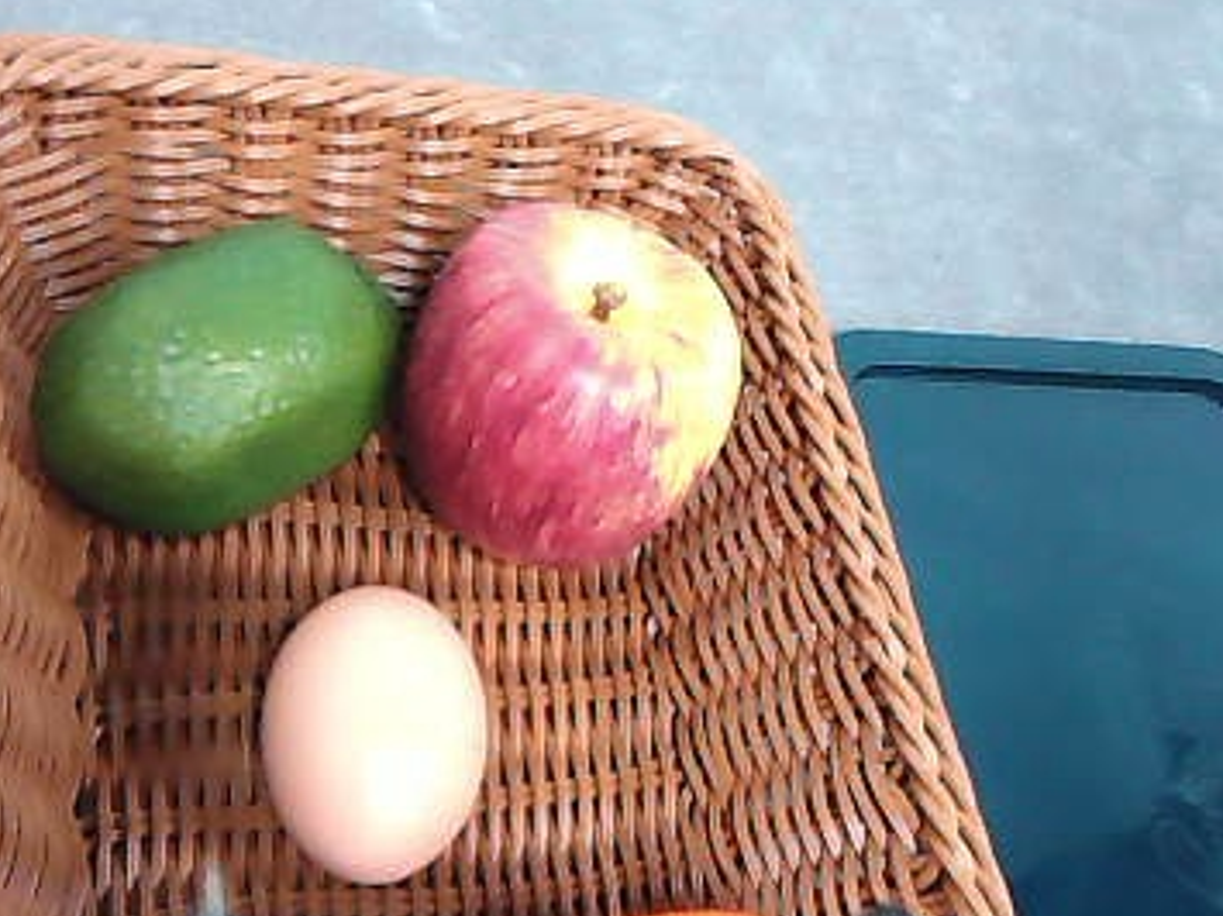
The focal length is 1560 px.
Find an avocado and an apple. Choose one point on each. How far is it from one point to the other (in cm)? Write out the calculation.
Avocado: pixel (222, 377), depth ~ 30.1 cm
Apple: pixel (573, 346), depth ~ 31.0 cm
Gap across the image ~ 6.8 cm
Depth gap = 31.0 - 30.1 = 0.9 cm
Distance = sqrt(gap across the image**2 + depth gap**2) = sqrt(6.8**2 + 0.9**2) = 6.9 cm
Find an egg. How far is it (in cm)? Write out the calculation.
Location: (373, 697)
Edge pixels: (375, 587), (375, 883)
Apparent span = 883 - 587 = 296 px
Real span ~ 5.9 cm
Depth = focal length * real span / apparent span = 1560 * 5.9 / 296 = 31.1 cm
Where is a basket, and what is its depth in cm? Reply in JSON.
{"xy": [718, 721], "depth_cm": 34.8}
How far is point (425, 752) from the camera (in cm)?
29.3
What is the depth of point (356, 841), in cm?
28.8
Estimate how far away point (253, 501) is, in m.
0.320
